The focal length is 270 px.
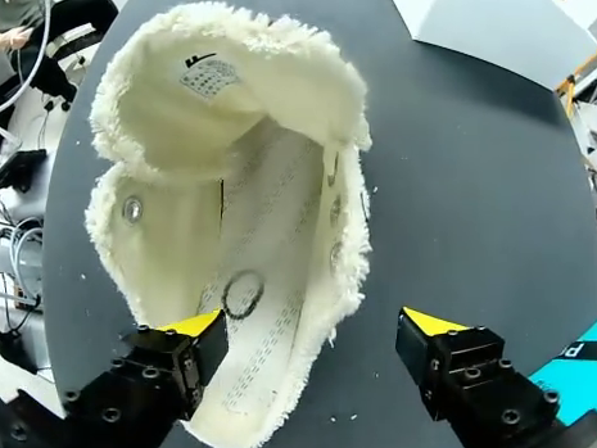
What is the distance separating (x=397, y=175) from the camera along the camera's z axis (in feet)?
0.635

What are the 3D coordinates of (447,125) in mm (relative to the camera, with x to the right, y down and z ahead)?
(136, -91, 209)

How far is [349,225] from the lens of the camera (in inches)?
3.32

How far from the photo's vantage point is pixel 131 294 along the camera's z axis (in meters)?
0.090

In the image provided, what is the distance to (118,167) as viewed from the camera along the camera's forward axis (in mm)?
75

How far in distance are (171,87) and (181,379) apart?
0.096 metres

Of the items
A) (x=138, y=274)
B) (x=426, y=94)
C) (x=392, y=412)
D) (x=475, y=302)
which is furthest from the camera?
(x=426, y=94)

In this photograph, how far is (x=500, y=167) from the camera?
205 mm

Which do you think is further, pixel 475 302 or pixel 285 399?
pixel 475 302

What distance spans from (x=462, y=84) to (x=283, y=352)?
0.306m

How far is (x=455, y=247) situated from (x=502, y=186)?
0.090 metres

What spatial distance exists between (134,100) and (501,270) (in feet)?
0.874

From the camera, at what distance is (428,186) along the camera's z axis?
0.194 metres

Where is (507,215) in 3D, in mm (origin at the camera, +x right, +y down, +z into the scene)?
(192, -7, 195)

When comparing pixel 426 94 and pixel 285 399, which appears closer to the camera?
pixel 285 399

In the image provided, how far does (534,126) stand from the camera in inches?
8.90

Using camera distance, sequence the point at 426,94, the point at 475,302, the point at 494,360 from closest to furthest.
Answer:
the point at 494,360, the point at 475,302, the point at 426,94

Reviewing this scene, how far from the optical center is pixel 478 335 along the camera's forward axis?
0.234 ft

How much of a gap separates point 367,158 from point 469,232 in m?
0.104

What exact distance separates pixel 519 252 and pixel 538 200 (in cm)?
7.3

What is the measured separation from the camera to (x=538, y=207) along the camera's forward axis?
200 mm

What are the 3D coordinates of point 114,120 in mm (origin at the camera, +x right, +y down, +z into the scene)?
(-56, -31, 63)

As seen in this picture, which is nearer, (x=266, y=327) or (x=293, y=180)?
(x=266, y=327)
